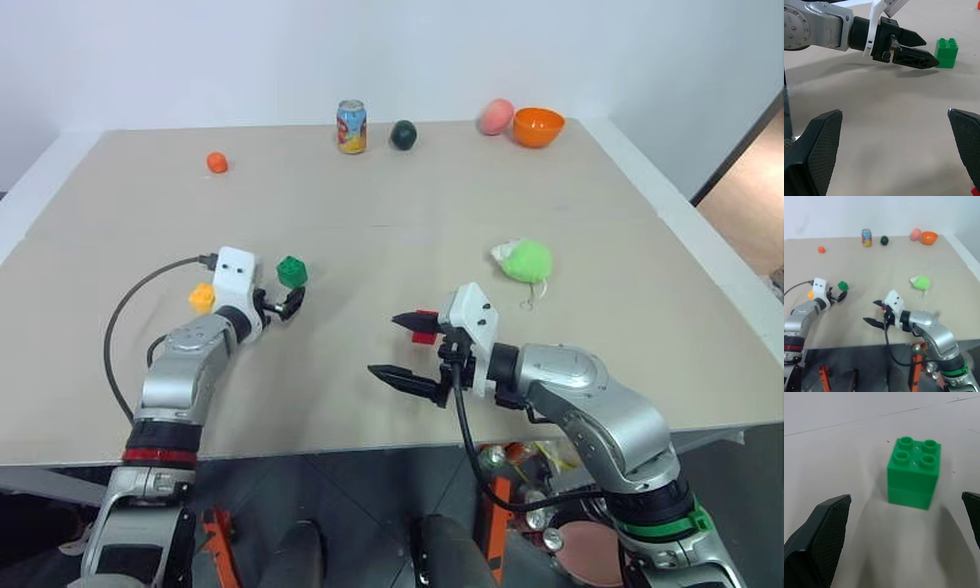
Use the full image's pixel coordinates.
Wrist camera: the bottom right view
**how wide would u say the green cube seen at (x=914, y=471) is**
The green cube seen at (x=914, y=471) measures 3.1 cm across.

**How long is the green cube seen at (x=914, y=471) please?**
The longest side of the green cube seen at (x=914, y=471) is approximately 4.7 cm.

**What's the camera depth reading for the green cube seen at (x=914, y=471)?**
The green cube seen at (x=914, y=471) is at a depth of 9.6 cm.

